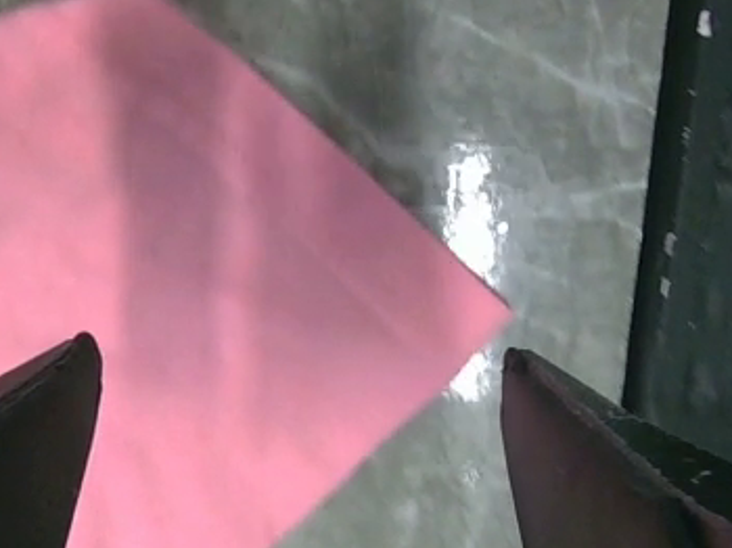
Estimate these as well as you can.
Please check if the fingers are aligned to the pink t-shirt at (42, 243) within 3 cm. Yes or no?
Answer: No.
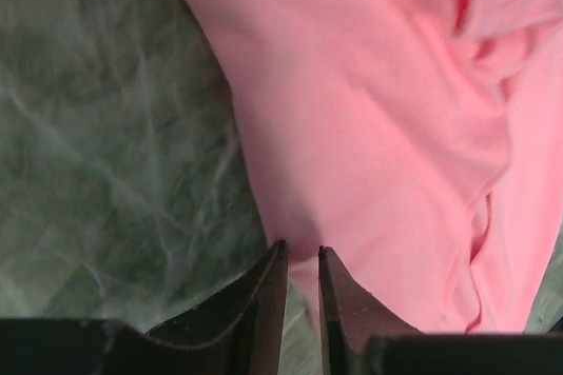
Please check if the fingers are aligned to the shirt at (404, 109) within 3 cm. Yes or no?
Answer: No.
